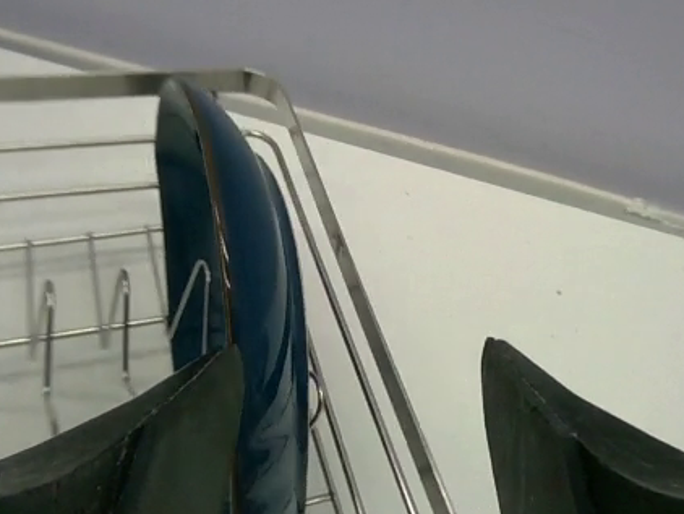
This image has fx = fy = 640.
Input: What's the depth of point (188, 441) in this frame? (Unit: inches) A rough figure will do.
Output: 4 inches
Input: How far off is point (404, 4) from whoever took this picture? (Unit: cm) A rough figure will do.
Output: 43 centimeters
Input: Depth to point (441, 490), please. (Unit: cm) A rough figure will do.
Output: 31 centimeters
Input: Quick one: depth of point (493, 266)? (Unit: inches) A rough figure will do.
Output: 16 inches
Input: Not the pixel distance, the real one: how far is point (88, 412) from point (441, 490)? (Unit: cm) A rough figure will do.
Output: 17 centimeters
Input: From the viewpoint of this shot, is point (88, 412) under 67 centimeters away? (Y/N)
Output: Y
